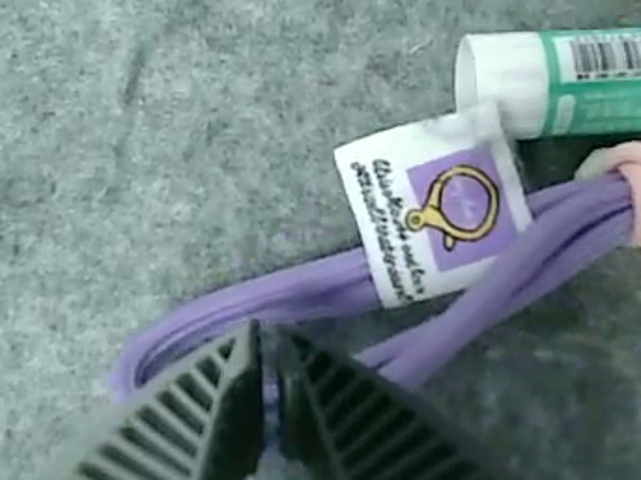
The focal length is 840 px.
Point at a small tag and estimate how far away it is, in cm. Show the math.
Location: (434, 191)
Edges: (412, 123), (465, 287)
Apparent size = √((465 - 412)² + (287 - 123)²) = 172 px
Real size ≈ 3.0 cm
Distance from the camera = focal length × real size / apparent size = 840 × 3.0 / 172 = 14.7 cm
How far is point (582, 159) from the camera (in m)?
0.163
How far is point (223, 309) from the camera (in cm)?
14.4
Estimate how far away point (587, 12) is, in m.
0.172
